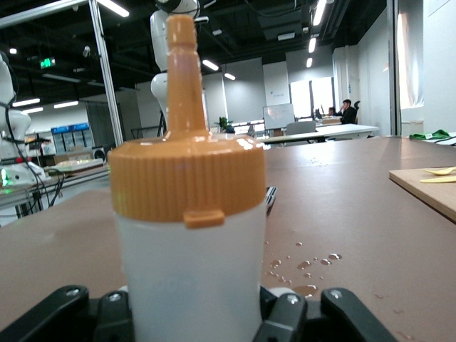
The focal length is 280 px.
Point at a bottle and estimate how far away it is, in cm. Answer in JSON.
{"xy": [189, 187], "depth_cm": 6.9}
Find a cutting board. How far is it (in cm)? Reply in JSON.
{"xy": [439, 196], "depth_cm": 43.4}
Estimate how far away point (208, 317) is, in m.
0.079
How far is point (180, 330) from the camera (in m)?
0.079
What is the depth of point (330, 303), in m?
0.097
